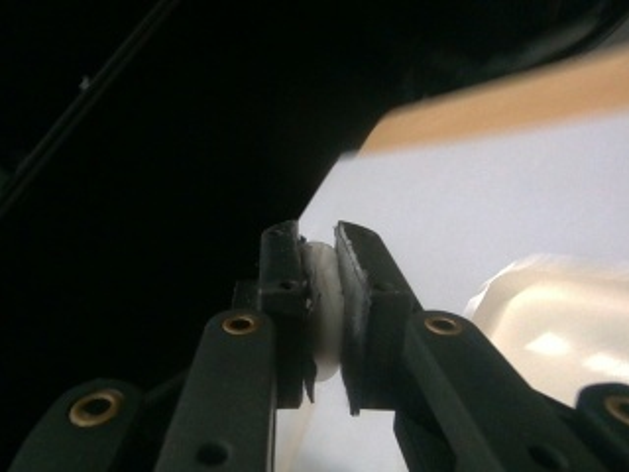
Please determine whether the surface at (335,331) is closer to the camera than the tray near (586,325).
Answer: yes
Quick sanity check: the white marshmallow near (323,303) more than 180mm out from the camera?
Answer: no
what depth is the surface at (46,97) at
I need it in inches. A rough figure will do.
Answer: about 37in
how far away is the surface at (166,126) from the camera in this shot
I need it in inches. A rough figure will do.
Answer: about 38in
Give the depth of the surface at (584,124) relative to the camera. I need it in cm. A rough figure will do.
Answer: about 34cm
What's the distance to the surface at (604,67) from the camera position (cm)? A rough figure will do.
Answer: about 39cm
